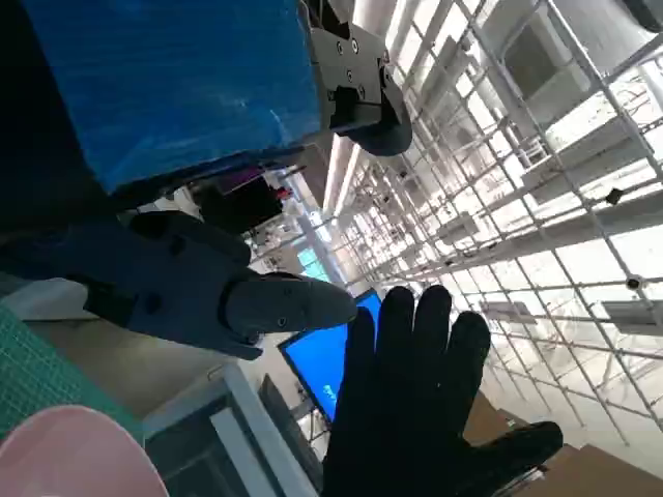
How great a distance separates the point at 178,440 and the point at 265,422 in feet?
0.859

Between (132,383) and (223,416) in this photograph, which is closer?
(223,416)

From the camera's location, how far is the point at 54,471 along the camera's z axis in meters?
0.302

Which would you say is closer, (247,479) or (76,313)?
(247,479)

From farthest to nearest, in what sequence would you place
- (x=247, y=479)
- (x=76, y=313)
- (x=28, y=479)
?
(x=76, y=313)
(x=247, y=479)
(x=28, y=479)

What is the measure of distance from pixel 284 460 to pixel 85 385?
66.0cm

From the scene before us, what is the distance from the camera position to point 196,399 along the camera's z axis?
106.8 centimetres

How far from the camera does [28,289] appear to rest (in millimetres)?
1183

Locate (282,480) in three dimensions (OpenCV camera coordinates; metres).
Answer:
(-0.119, 0.573, 1.005)

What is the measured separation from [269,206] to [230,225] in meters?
0.184

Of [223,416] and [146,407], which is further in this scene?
[146,407]

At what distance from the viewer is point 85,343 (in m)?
1.537

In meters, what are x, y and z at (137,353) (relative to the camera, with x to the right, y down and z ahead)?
(-0.892, 0.474, 1.867)

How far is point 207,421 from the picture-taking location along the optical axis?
3.523ft

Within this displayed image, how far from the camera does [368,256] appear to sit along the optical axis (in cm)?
561.6

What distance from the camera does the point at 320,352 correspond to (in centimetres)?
119.0

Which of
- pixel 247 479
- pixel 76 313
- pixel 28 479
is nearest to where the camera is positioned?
pixel 28 479

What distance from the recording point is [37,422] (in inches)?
11.39

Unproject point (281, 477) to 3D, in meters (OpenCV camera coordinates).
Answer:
(-0.122, 0.566, 1.006)

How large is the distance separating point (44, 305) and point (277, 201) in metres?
0.916

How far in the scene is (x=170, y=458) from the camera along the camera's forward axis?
107.4 cm

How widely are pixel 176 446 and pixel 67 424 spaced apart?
2.916ft

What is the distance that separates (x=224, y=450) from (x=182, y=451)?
112 mm
